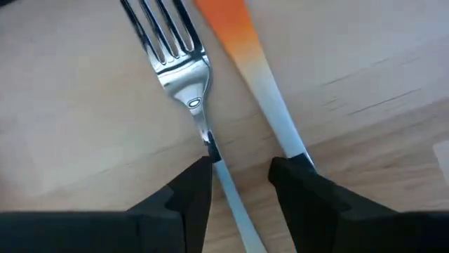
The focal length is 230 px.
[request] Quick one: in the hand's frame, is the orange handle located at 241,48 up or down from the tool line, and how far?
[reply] 5.4 centimeters up.
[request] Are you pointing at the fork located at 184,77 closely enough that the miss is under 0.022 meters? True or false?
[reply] False.
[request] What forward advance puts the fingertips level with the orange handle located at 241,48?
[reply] 1.1 centimeters.
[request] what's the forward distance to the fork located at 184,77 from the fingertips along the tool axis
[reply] 0.8 centimeters.
